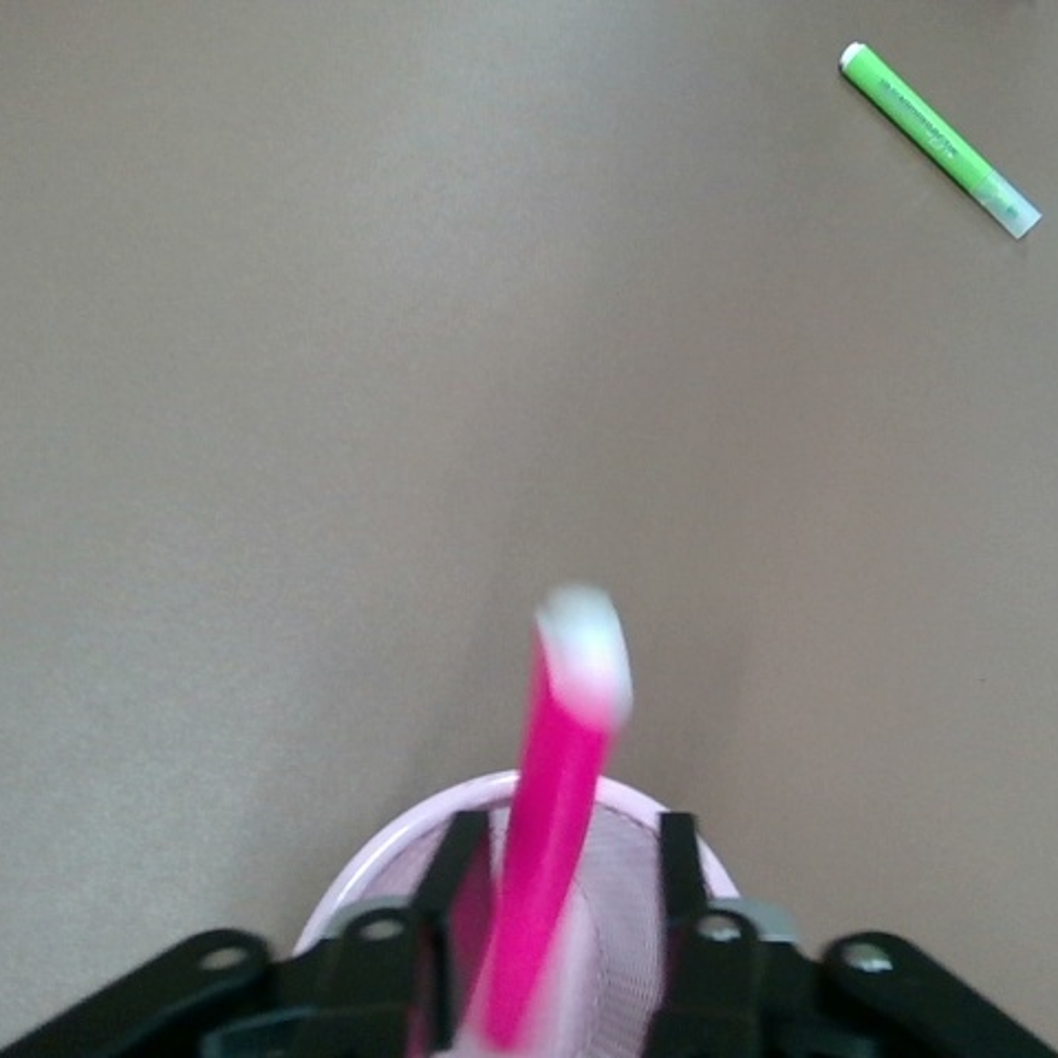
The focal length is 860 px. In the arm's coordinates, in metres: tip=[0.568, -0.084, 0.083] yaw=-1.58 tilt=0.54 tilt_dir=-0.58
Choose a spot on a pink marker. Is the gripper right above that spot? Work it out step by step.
Pink marker: at (549, 825)
Going straight down, the gripper lands at: (572, 861)
Gap right in the image ≈ -0.006 m
Gap up in the image ≈ 0.006 m
Image right, in the arm's axes = (cos(yaw), sin(yaw)) = (cos(-1.58), sin(-1.58)) = (-0.009, -1.000)
Image up, in the arm's axes = (-sin(yaw), cos(yaw)) = (1.000, -0.009)
Move = gap right × image right + gap up × image up = -0.006 × (-0.009, -1.000) + 0.006 × (1.000, -0.009) = (0.006, 0.006) m
Target = tip + move = (0.568, -0.084) + (0.006, 0.006) = (0.574, -0.078) m
Distance to move = √(0.006² + 0.006²) = 0.008 m
Lined up (within 0.02 m)? 0.008 < 0.02, so yes
